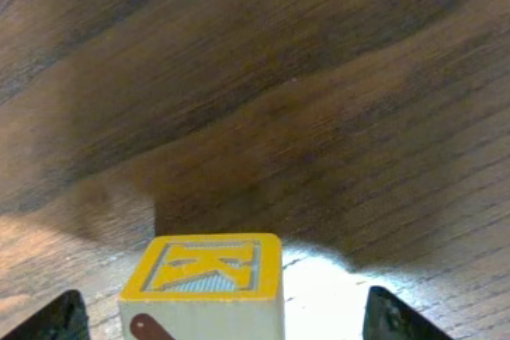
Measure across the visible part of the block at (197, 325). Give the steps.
Actual size ≈ 2.9 cm
Endpoints: (124, 328), (283, 323)
Size in pixels = √((283 − 124)² + (328 − 323)²) = 159 px
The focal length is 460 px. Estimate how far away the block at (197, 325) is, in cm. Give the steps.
Depth = focal length × actual size ÷ size in pixels = 460 × 2.9 ÷ 159 = 8.4 cm
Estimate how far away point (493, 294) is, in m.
0.105
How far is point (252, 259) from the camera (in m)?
0.092
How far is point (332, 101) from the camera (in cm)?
9.9
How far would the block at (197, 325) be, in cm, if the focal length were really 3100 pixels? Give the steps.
Depth = focal length × actual size ÷ size in pixels = 3100 × 2.9 ÷ 159 = 56.5 cm
